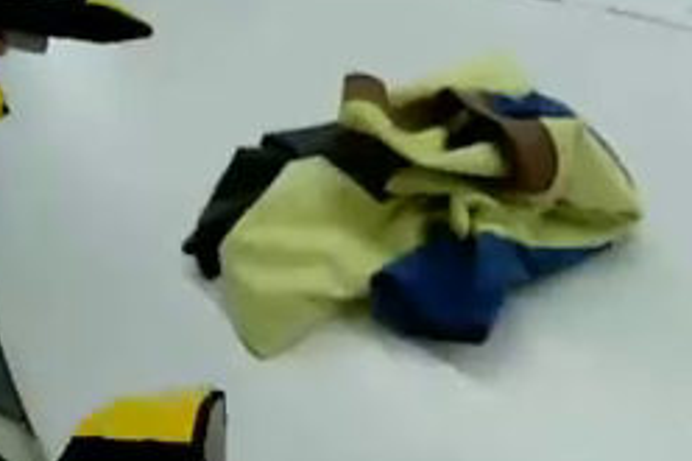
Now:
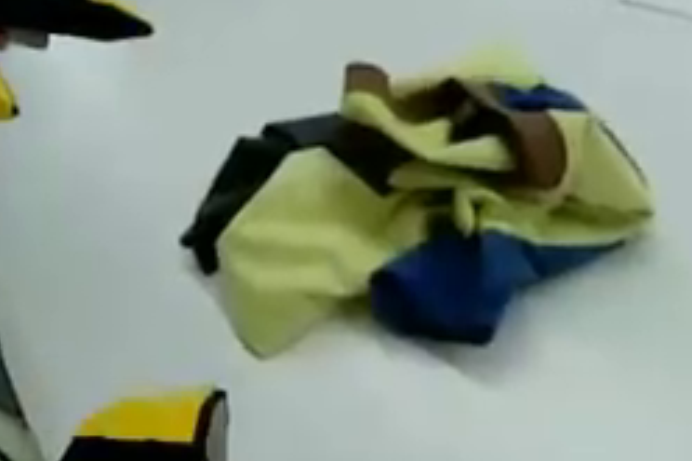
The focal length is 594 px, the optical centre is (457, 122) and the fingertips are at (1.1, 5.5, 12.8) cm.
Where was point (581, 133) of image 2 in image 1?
[572, 139]
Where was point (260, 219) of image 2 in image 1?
[262, 224]
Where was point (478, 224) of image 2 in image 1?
[473, 228]
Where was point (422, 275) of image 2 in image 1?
[420, 277]
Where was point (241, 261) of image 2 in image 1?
[242, 265]
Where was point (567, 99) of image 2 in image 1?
[558, 106]
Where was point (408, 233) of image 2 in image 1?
[406, 237]
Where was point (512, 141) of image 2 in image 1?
[505, 147]
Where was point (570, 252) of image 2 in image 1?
[561, 254]
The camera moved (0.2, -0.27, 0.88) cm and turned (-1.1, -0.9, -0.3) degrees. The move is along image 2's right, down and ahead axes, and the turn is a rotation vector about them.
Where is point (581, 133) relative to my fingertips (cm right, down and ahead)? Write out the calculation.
Same point in image 1: (572, 139)
Lens distortion: small
With the camera's turn undone = (572, 139) rotated by (1.1, 0.9, 0.3) degrees = (582, 128)
Parallax in y = 128 - 133 = -5 px, too small to triangulate
Depth by eye ~ 27.1 cm
Right of the camera = (x - centre x) * depth / focal length = (581 - 457) * 27.1 / 594 = 5.7 cm
Down from the camera = (y - centre y) * depth / focal length = (133 - 122) * 27.1 / 594 = 0.5 cm
Offset = (right, down, depth) - fingertips = (5.7, 0.5, 27.1) - (1.1, 5.5, 12.8) = (4.6, -5.0, 14.3) cm
Between the fingers? no
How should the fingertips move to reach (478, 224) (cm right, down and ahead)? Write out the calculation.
Same point in image 1: (473, 228)
Lens distortion: small
With the camera's turn undone = (473, 228) rotated by (1.1, 0.9, 0.3) degrees = (482, 216)
Parallax in y = 216 - 224 = -8 px, too small to triangulate
Depth by eye ~ 27.4 cm
Right of the camera = (x - centre x) * depth / focal length = (478 - 457) * 27.4 / 594 = 1.0 cm
Down from the camera = (y - centre y) * depth / focal length = (224 - 122) * 27.4 / 594 = 4.7 cm
Offset = (right, down, depth) - fingertips = (1.0, 4.7, 27.4) - (1.1, 5.5, 12.8) = (-0.1, -0.8, 14.6) cm
Between the fingers? no
